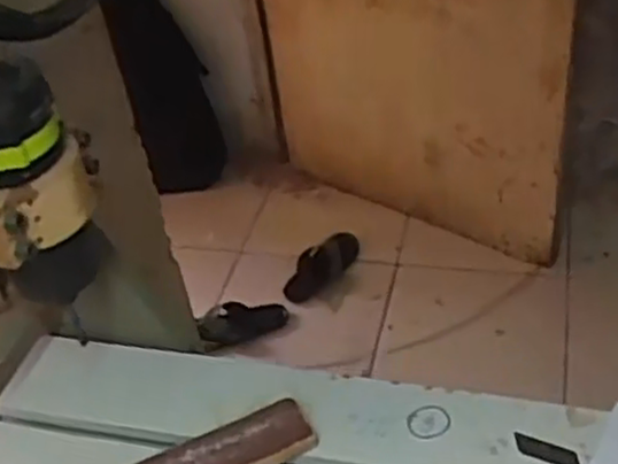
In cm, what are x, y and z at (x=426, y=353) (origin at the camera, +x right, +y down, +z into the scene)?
(25.0, 25.8, 178.6)

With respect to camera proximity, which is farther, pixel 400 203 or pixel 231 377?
pixel 400 203

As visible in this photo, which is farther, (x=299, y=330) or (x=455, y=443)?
(x=299, y=330)

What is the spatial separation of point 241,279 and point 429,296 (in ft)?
1.57

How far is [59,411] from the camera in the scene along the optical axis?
29.15 inches

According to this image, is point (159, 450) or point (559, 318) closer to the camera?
point (159, 450)

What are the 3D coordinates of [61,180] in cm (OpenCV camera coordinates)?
(-16.8, -3.5, 57.5)

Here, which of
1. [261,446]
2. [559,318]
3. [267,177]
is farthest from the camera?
[267,177]

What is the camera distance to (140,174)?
1.42 m

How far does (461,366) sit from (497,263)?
1.033ft

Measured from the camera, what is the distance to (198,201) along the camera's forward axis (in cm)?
217.4

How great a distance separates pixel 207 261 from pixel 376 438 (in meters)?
1.42

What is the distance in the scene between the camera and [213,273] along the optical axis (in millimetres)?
2069

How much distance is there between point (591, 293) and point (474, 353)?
1.016ft

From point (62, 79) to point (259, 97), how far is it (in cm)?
111.0

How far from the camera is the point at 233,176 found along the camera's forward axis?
2.32 m

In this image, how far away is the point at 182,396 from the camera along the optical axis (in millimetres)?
720

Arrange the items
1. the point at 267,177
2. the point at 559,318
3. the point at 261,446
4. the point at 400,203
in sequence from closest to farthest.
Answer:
the point at 261,446
the point at 559,318
the point at 400,203
the point at 267,177

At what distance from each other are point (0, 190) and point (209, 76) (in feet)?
5.73

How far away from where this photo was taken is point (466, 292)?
6.144 ft

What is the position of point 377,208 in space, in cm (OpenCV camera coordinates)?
(16.8, -5.8, 207.3)

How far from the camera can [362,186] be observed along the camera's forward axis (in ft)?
6.61

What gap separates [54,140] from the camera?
562 mm
